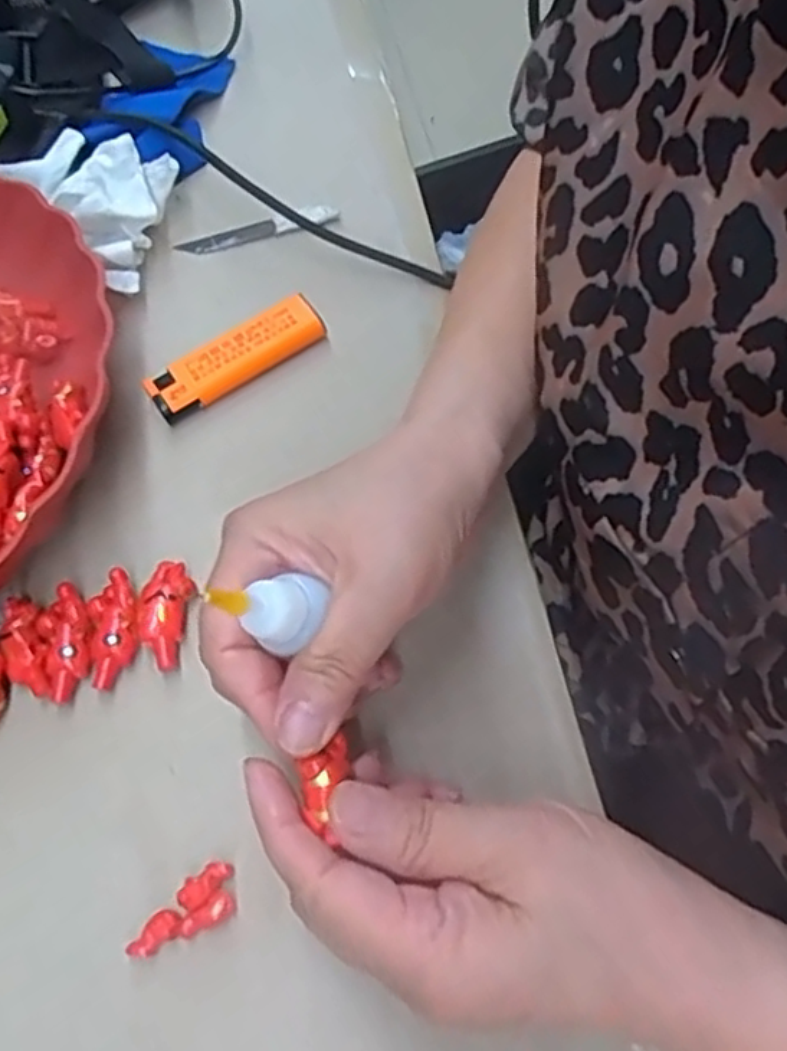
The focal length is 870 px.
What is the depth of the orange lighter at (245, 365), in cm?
38.6
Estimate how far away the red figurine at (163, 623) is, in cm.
32.7
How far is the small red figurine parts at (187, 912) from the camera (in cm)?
27.9
